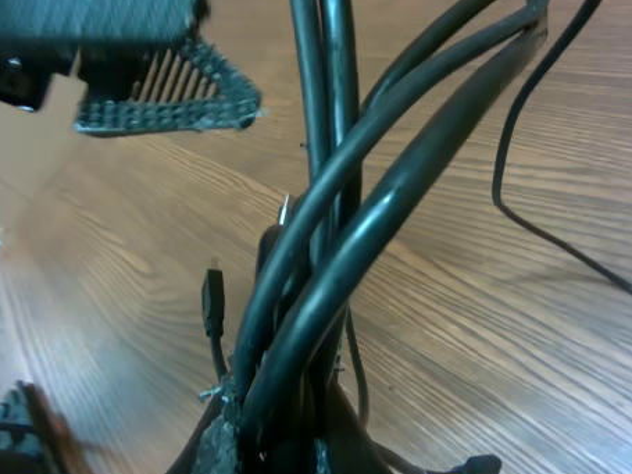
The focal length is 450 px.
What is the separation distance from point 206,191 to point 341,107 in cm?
52.9

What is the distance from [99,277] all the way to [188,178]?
180 millimetres

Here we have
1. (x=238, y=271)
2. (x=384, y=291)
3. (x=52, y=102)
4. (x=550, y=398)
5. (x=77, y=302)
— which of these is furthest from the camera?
(x=52, y=102)

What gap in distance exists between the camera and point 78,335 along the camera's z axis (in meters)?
0.556

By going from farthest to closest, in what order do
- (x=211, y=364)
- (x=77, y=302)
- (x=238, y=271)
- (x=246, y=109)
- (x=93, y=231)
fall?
(x=93, y=231), (x=77, y=302), (x=238, y=271), (x=211, y=364), (x=246, y=109)

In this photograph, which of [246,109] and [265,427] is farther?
[246,109]

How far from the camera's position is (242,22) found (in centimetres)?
80.3

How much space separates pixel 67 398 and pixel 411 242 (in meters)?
0.423

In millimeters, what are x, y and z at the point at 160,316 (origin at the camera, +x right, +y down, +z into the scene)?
(-176, 89, 502)

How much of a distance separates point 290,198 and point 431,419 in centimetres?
26.5

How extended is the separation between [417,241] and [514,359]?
0.125m

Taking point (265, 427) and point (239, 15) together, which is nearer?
point (265, 427)

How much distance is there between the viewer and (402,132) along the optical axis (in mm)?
472

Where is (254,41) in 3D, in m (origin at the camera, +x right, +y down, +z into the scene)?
(-0.103, -0.326, 0.742)

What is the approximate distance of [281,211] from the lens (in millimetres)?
494

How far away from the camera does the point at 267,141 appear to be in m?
0.574

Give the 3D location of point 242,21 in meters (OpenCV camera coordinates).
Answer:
(-0.135, -0.391, 0.807)

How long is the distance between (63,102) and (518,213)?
0.836 m

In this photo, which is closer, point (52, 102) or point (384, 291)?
point (384, 291)

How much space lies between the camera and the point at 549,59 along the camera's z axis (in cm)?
42.6

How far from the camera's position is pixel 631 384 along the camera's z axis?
27.7cm

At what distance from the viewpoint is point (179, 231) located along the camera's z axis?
56.5 cm

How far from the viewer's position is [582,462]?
0.880 feet
